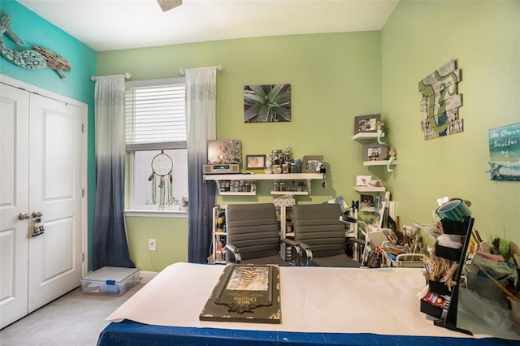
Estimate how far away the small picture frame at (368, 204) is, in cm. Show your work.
Edges: (367, 194), (367, 212)
Real size ≈ 20.3 cm
Size in pixels = 212 − 194 = 18 px
Focal length ≈ 220 px
Depth = focal length × real size ÷ size in pixels = 220 × 20.3 ÷ 18 = 248.1 cm
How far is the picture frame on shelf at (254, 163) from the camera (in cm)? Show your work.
Edges: (245, 162), (266, 162)
Real size ≈ 24.6 cm
Size in pixels = 266 − 245 = 21 px
Depth = focal length × real size ÷ size in pixels = 220 × 24.6 ÷ 21 = 257.7 cm
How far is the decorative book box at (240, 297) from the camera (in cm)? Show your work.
Edges: (199, 313), (281, 313)
Real size ≈ 38.1 cm
Size in pixels = 281 − 199 = 82 px
Depth = focal length × real size ÷ size in pixels = 220 × 38.1 ÷ 82 = 102.2 cm
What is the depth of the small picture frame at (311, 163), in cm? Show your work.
Edges: (302, 160), (323, 160)
Real size ≈ 24.9 cm
Size in pixels = 323 − 302 = 21 px
Depth = focal length × real size ÷ size in pixels = 220 × 24.9 ÷ 21 = 260.9 cm
